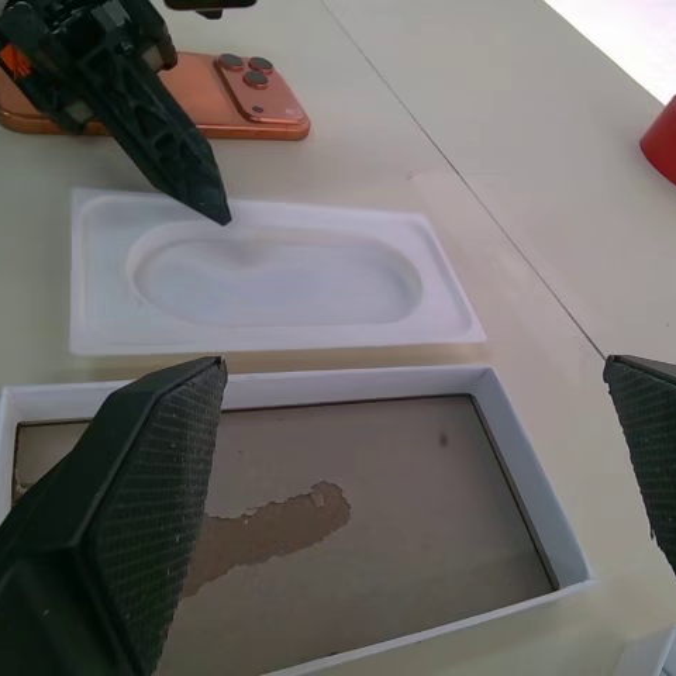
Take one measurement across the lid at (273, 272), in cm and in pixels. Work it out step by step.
Real span: about 18.2 cm
Edge pixels: (72, 272), (452, 272)
Apparent span = 452 - 72 = 380 px
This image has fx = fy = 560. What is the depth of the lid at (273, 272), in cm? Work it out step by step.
Distance = focal length * real span / apparent span = 560 * 18.2 / 380 = 26.8 cm
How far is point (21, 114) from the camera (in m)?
0.248
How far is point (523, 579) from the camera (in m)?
0.204
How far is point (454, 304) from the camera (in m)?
0.290
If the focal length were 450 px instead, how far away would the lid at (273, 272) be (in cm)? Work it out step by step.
Distance = focal length * real span / apparent span = 450 * 18.2 / 380 = 21.6 cm
